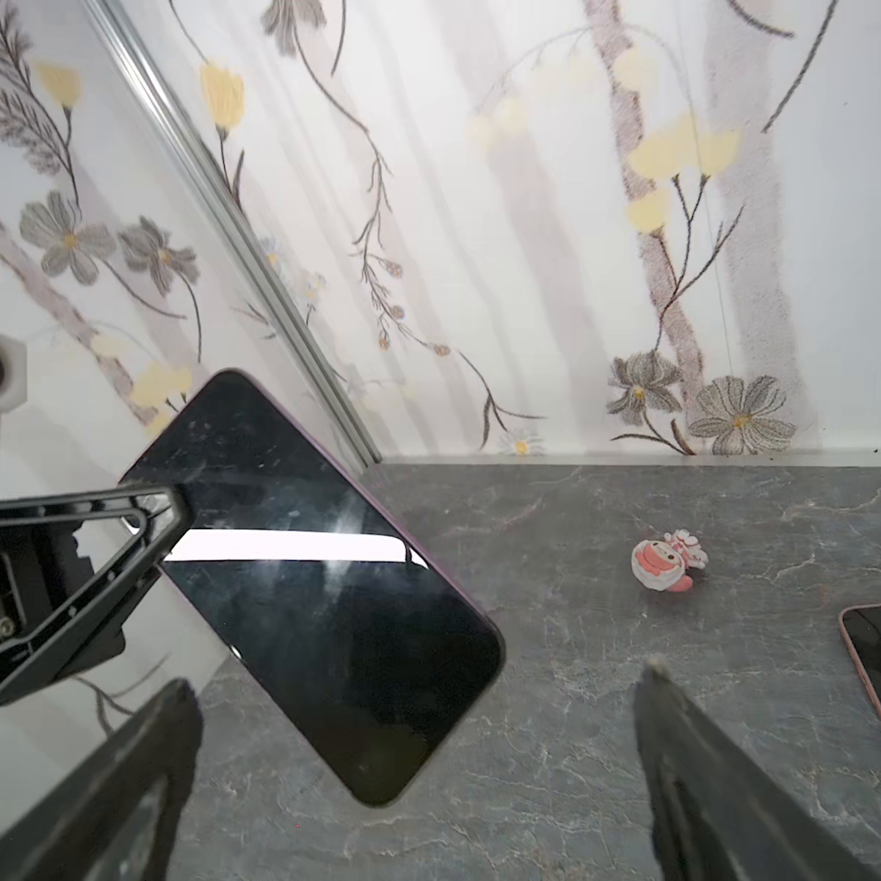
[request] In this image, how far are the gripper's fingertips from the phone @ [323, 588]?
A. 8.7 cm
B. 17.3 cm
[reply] A. 8.7 cm
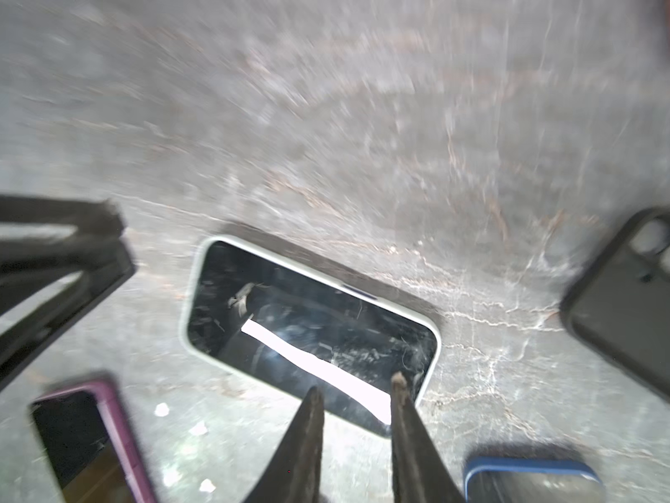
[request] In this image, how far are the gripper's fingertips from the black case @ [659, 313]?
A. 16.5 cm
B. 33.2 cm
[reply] A. 16.5 cm
